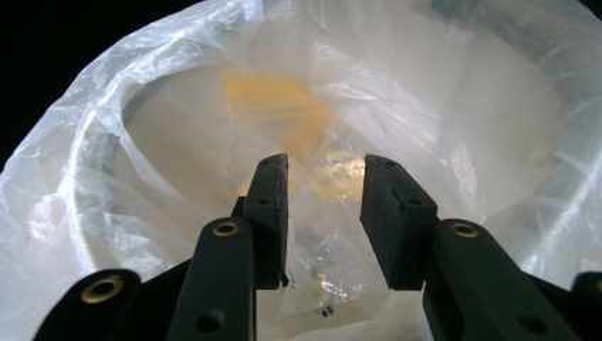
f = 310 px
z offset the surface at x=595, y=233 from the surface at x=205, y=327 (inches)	1.6
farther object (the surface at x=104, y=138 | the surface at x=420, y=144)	surface at x=420, y=144
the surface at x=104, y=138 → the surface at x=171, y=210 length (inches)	1.9
